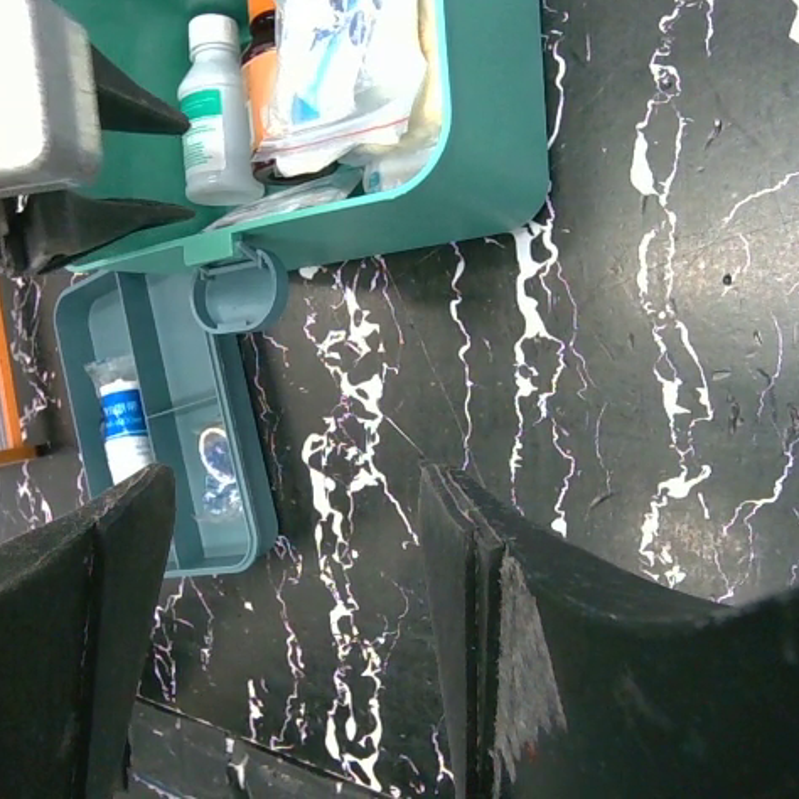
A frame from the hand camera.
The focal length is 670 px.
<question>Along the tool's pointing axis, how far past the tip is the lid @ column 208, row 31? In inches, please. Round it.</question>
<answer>About 12 inches, forward only.</answer>
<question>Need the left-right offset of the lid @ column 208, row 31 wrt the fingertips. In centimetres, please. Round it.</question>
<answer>6 centimetres to the left or so.</answer>
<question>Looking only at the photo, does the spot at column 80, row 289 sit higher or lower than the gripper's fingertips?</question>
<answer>In the photo, the spot at column 80, row 289 appears higher than the gripper's fingertips.</answer>
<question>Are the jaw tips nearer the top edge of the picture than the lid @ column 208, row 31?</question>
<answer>No.</answer>
